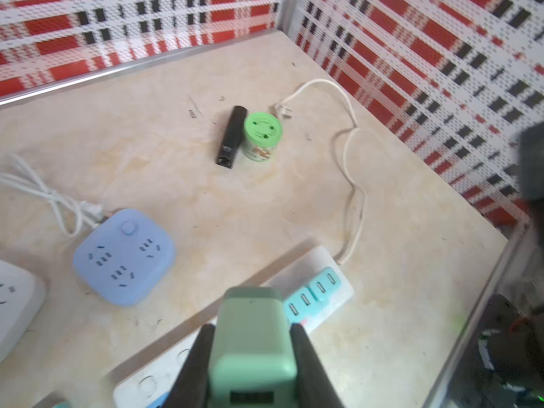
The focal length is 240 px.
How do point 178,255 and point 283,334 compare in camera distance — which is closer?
point 283,334

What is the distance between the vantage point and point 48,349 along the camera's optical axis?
250 mm

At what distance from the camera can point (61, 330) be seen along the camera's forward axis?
0.853ft

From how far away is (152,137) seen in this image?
40.9 centimetres

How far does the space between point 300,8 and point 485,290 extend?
74.3 centimetres

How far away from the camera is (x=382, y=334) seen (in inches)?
14.35

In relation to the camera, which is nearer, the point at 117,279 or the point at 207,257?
the point at 117,279

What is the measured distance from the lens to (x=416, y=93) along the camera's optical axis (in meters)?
0.580

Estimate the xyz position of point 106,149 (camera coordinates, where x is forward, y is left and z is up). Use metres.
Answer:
(0.375, 0.274, 0.084)

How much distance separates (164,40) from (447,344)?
2.517ft

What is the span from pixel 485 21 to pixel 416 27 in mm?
110

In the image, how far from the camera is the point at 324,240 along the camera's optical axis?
1.339ft

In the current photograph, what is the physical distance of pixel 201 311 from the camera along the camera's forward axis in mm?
311

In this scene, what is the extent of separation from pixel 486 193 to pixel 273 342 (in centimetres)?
69.7

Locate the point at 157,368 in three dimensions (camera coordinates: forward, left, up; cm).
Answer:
(24.8, 12.3, -16.4)

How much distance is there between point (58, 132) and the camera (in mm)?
365

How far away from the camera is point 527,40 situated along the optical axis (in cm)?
43.3

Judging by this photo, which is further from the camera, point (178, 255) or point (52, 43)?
point (52, 43)

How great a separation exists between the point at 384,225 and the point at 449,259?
0.418ft

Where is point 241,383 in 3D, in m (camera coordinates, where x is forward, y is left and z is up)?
(0.067, 0.009, -0.047)

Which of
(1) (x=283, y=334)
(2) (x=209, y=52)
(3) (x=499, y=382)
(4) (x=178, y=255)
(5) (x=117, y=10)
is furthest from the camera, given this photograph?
(2) (x=209, y=52)

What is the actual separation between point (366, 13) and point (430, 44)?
0.158 m

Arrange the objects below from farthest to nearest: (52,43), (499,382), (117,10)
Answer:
(117,10) → (52,43) → (499,382)
